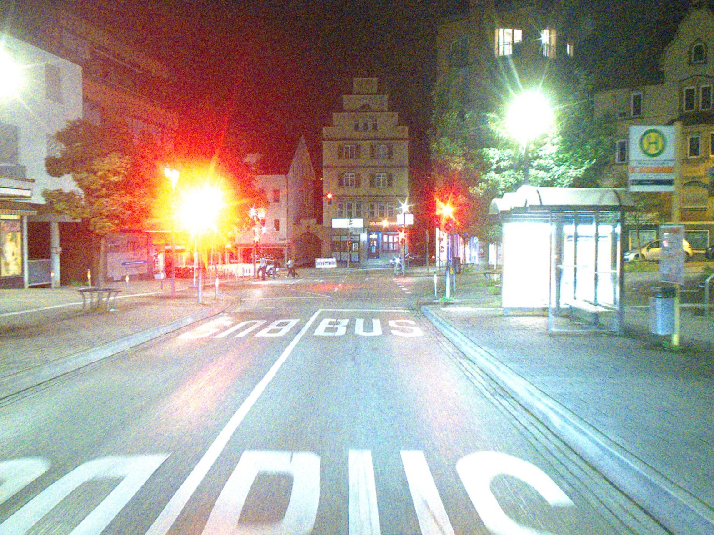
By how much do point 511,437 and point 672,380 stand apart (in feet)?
9.72

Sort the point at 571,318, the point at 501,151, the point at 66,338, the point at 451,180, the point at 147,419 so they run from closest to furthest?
the point at 147,419 → the point at 66,338 → the point at 571,318 → the point at 501,151 → the point at 451,180

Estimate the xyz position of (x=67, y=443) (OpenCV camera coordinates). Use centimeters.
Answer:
(-244, 141, 624)

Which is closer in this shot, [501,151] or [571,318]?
[571,318]

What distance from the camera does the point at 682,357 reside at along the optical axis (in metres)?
10.3

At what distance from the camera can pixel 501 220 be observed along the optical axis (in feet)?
59.5

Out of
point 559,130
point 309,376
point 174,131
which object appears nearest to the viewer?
point 309,376

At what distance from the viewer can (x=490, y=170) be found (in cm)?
2086

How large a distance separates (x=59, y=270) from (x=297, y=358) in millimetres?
27705

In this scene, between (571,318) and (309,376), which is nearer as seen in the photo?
(309,376)

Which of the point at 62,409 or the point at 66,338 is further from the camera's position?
the point at 66,338

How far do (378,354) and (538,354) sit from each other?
2.50 meters

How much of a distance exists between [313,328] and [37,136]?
826 inches

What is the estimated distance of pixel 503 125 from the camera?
20430mm

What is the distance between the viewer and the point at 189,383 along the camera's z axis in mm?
9209

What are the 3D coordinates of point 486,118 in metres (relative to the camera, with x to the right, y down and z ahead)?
(3.76, -4.12, 21.20)

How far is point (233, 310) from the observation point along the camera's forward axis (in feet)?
74.8

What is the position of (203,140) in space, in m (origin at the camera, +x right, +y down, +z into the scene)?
(-11.09, -8.78, 53.20)

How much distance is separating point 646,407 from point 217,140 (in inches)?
1860

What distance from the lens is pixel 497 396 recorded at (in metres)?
8.41

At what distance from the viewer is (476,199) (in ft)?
70.4

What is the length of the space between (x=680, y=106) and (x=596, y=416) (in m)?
46.9

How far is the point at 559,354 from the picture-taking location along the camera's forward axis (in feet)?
34.8
